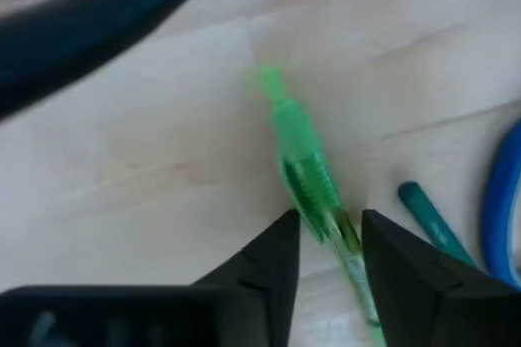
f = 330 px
### I need to point straight at the green pen located at <306, 177>. How much left/right, how much up/down (mm)?
9 millimetres to the left / 21 millimetres up

### What distance is the green pen located at <306, 177> from the camera at (mm)?
96 millimetres

